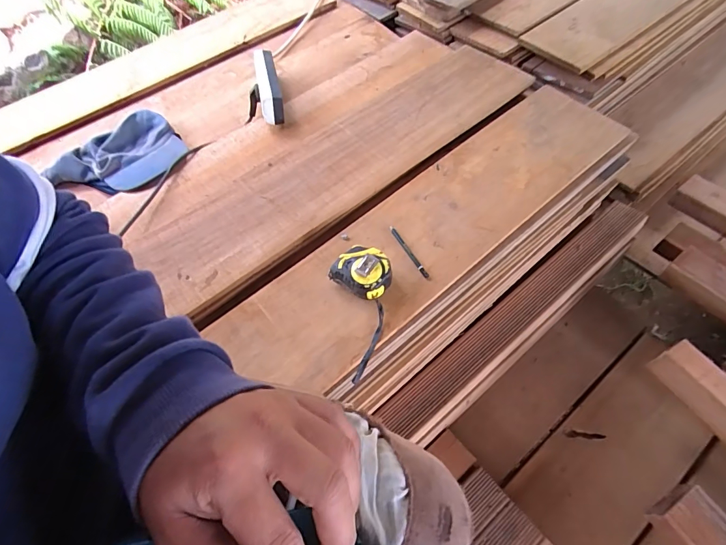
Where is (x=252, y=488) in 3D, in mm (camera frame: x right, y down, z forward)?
(-50, 97, 176)

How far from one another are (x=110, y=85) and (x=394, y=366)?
4.328 ft

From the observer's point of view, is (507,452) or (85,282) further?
(507,452)

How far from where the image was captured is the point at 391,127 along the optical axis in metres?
0.75

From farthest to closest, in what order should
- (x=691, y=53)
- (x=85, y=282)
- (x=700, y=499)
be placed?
(x=691, y=53) → (x=700, y=499) → (x=85, y=282)

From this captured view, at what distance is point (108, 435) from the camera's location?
0.21 m

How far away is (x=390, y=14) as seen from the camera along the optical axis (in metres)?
1.17

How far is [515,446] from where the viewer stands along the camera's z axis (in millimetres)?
751

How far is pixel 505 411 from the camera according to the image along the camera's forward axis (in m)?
0.79

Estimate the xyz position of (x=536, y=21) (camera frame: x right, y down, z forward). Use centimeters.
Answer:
(44.9, -65.2, 101.5)

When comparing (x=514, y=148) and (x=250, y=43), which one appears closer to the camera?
(x=514, y=148)

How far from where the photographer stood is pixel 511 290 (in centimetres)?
74.2

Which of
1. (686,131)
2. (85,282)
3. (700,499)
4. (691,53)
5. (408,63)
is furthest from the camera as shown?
(691,53)

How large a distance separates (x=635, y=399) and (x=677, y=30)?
95.4cm

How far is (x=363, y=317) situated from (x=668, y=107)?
1.08m

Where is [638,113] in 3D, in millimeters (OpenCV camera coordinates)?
(738, -427, 1048)

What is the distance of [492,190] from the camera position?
65.8 centimetres

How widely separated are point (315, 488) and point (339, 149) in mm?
650

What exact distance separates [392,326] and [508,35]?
0.89 metres

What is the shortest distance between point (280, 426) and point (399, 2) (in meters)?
1.30

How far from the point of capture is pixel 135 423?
0.20 metres

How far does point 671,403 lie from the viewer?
75.6cm

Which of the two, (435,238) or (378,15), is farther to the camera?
(378,15)
